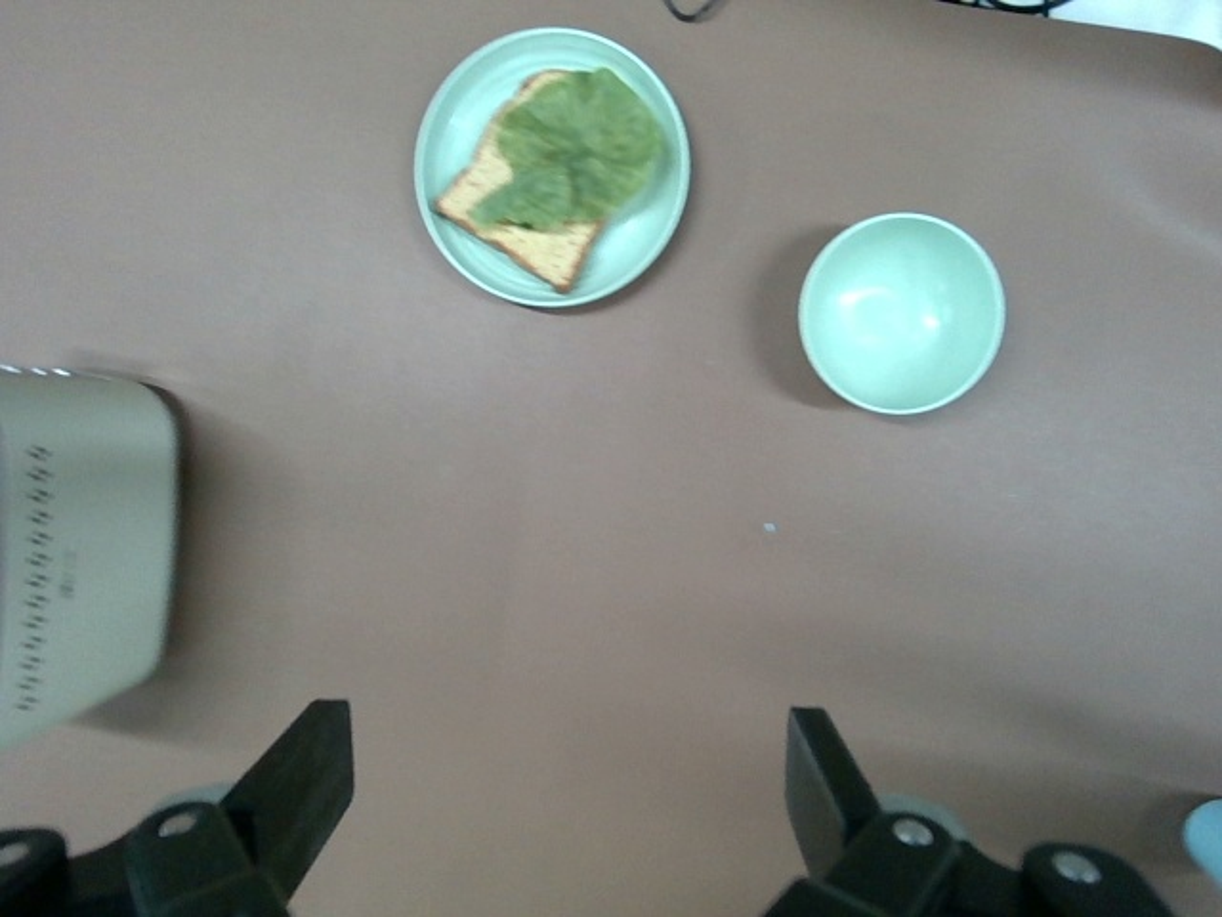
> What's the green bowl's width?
Approximately 14cm.
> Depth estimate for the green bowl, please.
Approximately 54cm.
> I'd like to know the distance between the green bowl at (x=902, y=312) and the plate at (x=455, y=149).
Approximately 35cm.
